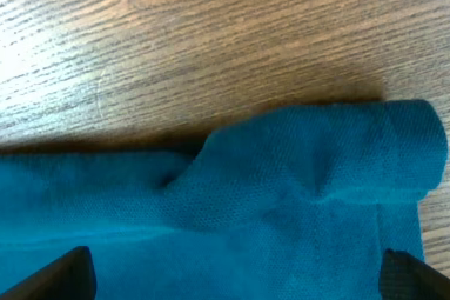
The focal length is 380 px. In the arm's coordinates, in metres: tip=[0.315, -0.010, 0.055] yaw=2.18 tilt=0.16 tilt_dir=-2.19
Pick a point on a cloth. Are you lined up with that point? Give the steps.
Cloth: pixel (247, 208)
Where the gripper would land: (251, 202)
Offset right in the image ≈ -0.002 m
Offset up in the image ≈ -0.002 m
Image right, in the arm's axes = (cos(yaw), sin(yaw)) = (cos(2.18), sin(2.18)) = (-0.572, 0.820)
Image up, in the arm's axes = (-sin(yaw), cos(yaw)) = (-0.820, -0.572)
Move = offset right × image right + offset up × image up = -0.002 × (-0.572, 0.820) + (-0.002) × (-0.820, -0.572) = (0.003, 0.000) m
New position = tip + move = (0.315, -0.010) + (0.003, 0.000) = (0.318, -0.010) m
Distance to move = √(0.003² + 0.000²) = 0.003 m
Lined up (within 0.02 m)? 0.003 < 0.02, so yes
